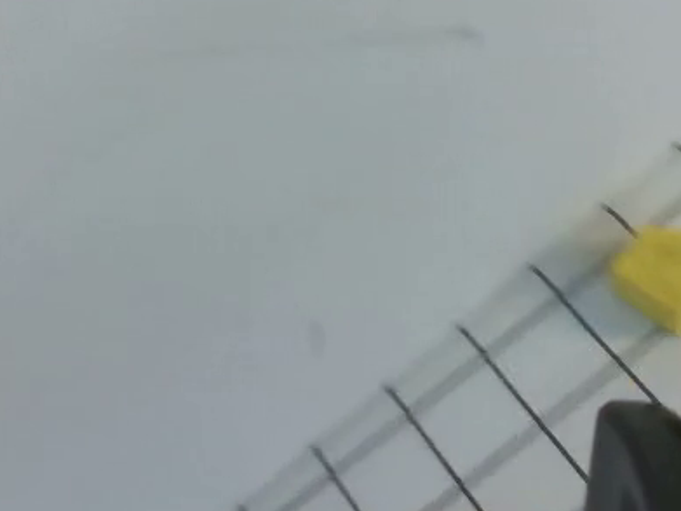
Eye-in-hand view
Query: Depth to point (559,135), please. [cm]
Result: 53.6
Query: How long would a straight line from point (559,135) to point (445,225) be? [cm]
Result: 7.6
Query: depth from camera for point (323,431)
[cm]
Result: 54.7
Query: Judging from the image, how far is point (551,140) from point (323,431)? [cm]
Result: 18.7
